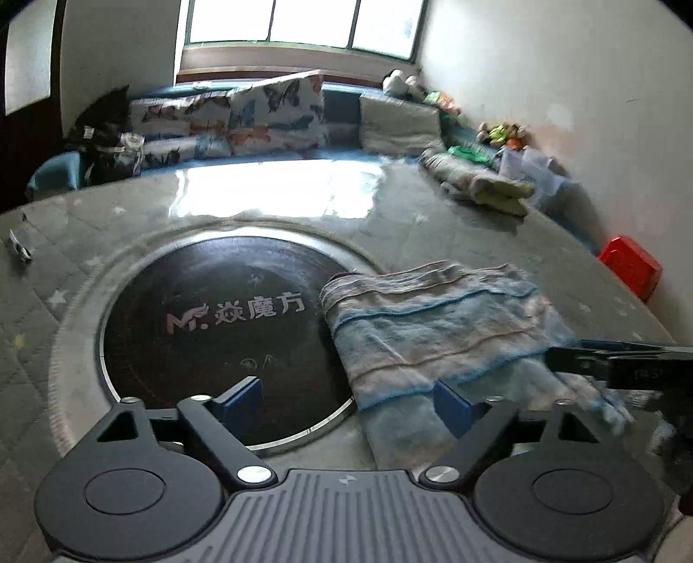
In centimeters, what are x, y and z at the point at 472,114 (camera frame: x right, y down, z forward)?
(87.3, -138.8, 193.3)

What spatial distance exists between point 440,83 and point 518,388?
2737mm

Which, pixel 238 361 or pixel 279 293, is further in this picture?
pixel 279 293

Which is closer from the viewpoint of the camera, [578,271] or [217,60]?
[578,271]

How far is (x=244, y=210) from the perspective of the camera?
0.367m

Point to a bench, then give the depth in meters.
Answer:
(342, 121), 1.760 meters

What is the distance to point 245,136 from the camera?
1.476 meters

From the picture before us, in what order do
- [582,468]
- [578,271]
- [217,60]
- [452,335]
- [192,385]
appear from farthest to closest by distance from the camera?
[217,60] > [578,271] > [452,335] > [192,385] > [582,468]

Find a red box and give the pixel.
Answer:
(630,264)

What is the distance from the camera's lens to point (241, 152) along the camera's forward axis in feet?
4.760

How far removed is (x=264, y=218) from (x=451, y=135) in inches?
83.01

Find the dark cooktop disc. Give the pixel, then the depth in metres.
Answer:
(217, 338), 0.223 metres

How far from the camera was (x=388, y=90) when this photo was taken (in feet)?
5.967

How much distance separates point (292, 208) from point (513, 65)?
2.124m

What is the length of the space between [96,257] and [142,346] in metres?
0.152

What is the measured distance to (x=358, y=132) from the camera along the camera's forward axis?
182.8 cm

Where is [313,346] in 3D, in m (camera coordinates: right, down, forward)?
(-0.028, 0.028, 0.234)

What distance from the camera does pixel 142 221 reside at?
0.320 metres

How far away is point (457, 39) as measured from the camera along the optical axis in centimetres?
175.9

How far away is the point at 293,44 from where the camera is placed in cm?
184.7
